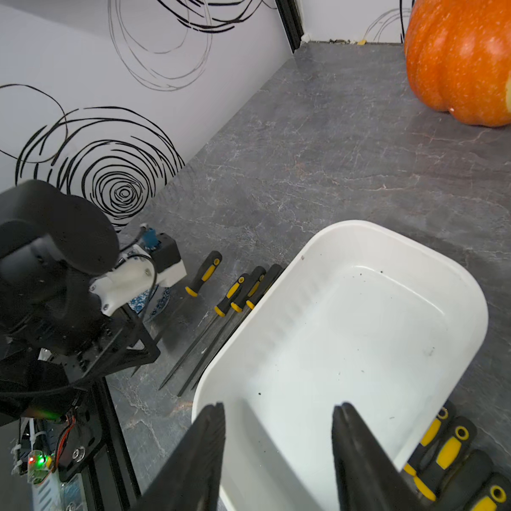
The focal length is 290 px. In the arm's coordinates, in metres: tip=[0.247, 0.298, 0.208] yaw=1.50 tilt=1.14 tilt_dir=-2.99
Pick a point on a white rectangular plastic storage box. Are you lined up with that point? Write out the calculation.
White rectangular plastic storage box: at (366, 328)
Going straight down, the gripper lands at: (376, 453)
Error right in the image ≈ 0.010 m, after correcting for the viewing angle (in raw pixels, the point is left of the landing spot)
Error up in the image ≈ 0.099 m
Image right, in the arm's axes = (cos(yaw), sin(yaw)) = (cos(1.50), sin(1.50)) = (0.071, 0.997)
Image up, in the arm's axes = (-sin(yaw), cos(yaw)) = (-0.997, 0.071)
Move = error right × image right + error up × image up = 0.010 × (0.071, 0.997) + 0.099 × (-0.997, 0.071) = (-0.098, 0.017) m
New position = tip + move = (0.247, 0.298) + (-0.098, 0.017) = (0.149, 0.315) m
Distance to move = √((-0.098)² + 0.017²) = 0.099 m
Lined up (within 0.02 m)? 0.099 ≥ 0.02, so no
